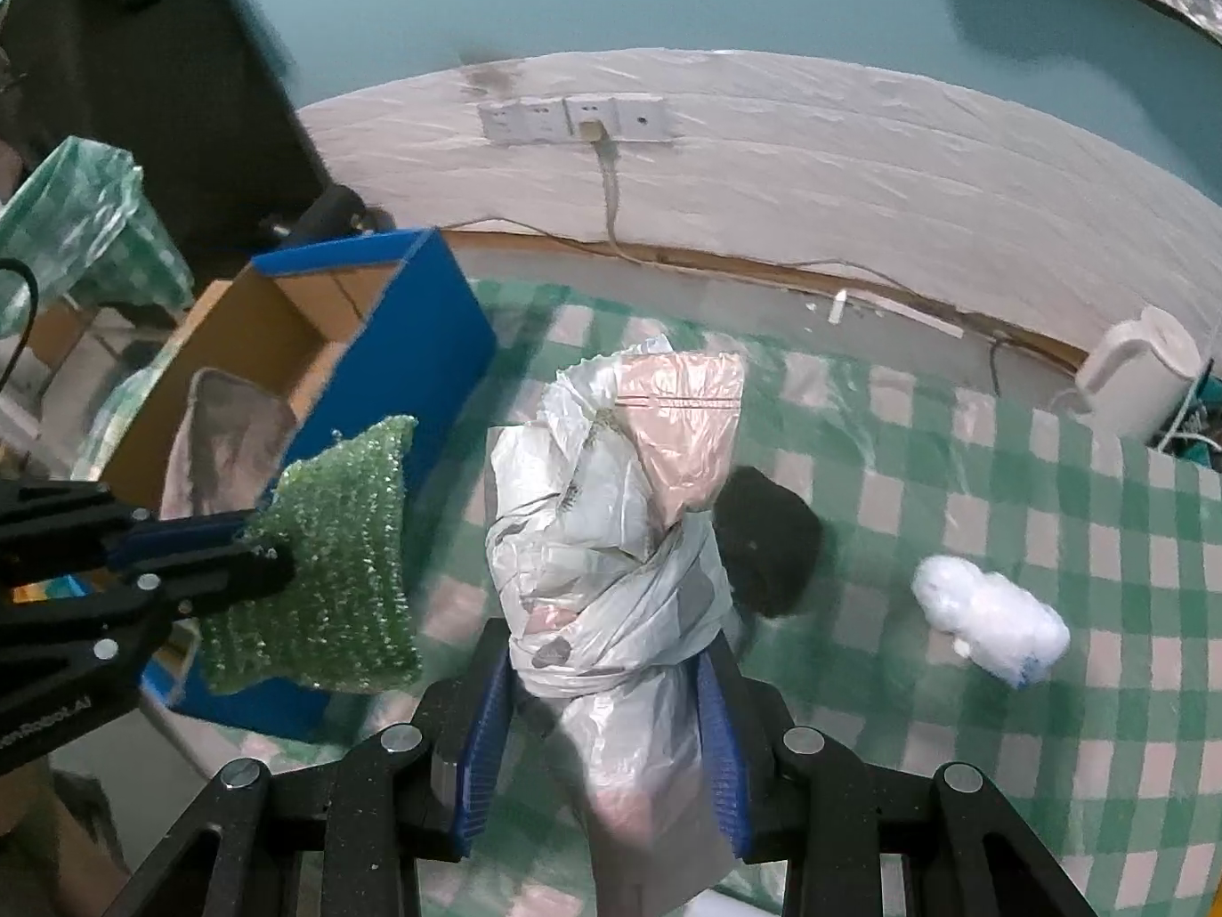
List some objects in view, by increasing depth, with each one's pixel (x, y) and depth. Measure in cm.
1. white plastic bundle: [995, 623]; 21.5 cm
2. black round object: [769, 539]; 24.9 cm
3. gray cloth: [232, 438]; 32.8 cm
4. blue cardboard box: [352, 333]; 43.2 cm
5. white power outlet: [641, 117]; 69.1 cm
6. white power outlet: [601, 108]; 69.6 cm
7. white power outlet: [543, 119]; 74.9 cm
8. white power outlet: [501, 123]; 78.0 cm

